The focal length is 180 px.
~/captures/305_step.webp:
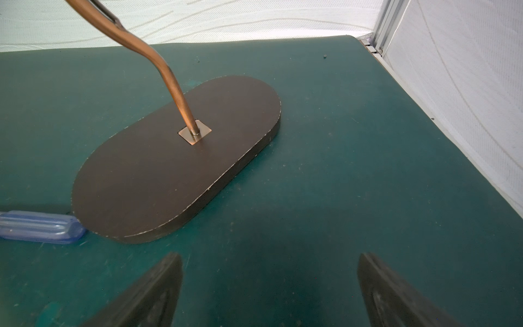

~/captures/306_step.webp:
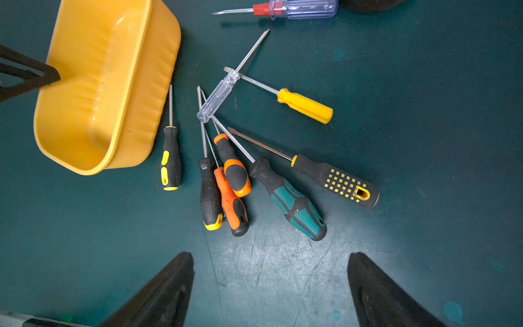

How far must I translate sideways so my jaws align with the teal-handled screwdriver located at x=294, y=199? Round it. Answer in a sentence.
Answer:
Taken left-right from the claw, the teal-handled screwdriver located at x=294, y=199 is located 0.03 meters to the right.
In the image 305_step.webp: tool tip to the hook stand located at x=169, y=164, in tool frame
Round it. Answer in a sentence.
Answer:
Getting the fingertips onto the hook stand located at x=169, y=164 requires moving 0.09 meters to the left, 0.01 meters up and 0.09 meters forward.
